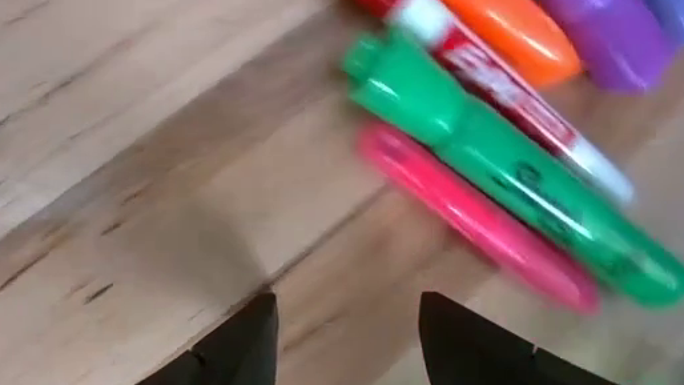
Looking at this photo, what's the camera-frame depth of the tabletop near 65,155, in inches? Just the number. 3.5
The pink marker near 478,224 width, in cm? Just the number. 1.1
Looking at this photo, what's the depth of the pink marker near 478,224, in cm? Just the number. 11.0
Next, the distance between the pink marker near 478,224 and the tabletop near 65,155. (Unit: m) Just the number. 0.097
